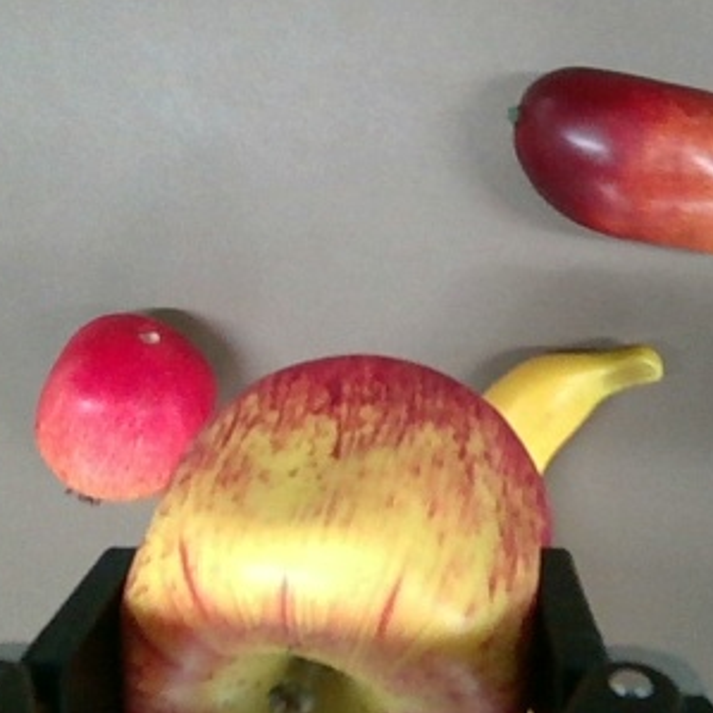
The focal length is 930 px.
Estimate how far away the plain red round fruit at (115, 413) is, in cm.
38.0
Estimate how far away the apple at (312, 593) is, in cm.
13.4
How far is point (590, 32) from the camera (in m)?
0.393
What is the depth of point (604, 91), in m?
0.350
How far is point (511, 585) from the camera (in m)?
0.130
